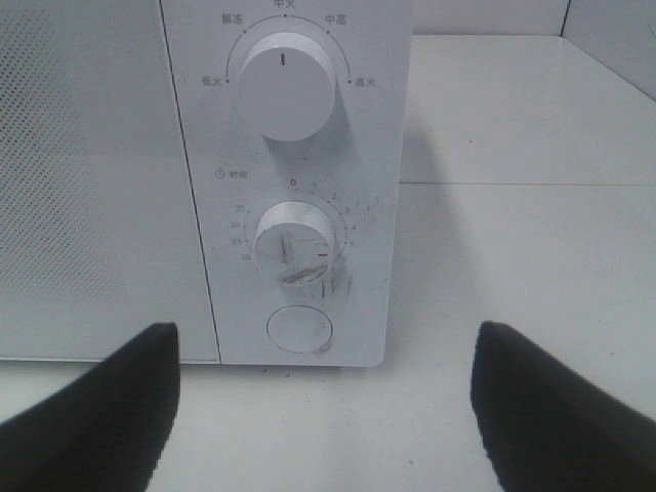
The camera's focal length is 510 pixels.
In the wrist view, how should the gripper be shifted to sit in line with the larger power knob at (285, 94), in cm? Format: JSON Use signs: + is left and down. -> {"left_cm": 1.4, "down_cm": -5.0}
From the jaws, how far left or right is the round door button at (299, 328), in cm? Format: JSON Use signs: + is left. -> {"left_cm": 1.2}
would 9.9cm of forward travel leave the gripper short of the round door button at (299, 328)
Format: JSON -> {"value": true}
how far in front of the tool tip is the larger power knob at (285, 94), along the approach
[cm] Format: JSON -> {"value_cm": 9.3}
